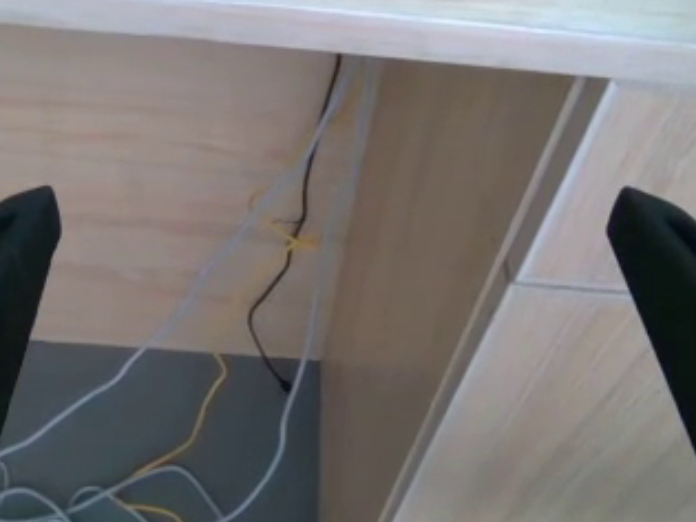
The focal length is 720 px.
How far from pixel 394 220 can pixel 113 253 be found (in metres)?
0.561

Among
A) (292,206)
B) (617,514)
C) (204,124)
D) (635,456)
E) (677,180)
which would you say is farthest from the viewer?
(292,206)

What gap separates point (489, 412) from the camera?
0.483m

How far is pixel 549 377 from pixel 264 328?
82.0cm

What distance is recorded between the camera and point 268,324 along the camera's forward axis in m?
1.216

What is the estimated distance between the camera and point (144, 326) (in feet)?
4.037

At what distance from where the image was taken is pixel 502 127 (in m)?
0.399

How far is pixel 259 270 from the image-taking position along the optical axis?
3.695ft

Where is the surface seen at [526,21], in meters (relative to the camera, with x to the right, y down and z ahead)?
(0.068, -0.092, 0.288)

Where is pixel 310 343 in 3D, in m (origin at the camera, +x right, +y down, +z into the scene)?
(-0.067, 0.140, 1.253)

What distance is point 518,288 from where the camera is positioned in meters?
0.385

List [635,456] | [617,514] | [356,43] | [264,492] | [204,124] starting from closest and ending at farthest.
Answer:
[356,43] < [635,456] < [617,514] < [204,124] < [264,492]

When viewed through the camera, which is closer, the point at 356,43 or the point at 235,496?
the point at 356,43

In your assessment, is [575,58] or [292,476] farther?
[292,476]

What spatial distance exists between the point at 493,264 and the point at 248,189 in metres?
0.653

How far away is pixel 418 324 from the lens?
556 mm

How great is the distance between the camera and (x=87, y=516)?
1.082 meters

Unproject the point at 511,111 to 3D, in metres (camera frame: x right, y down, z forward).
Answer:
(0.083, -0.077, 0.388)

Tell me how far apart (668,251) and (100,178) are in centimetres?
95.4

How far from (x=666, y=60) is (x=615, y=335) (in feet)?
0.579

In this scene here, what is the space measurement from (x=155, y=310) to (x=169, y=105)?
1.378ft

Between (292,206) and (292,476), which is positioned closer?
(292,206)

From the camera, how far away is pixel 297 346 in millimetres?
1259
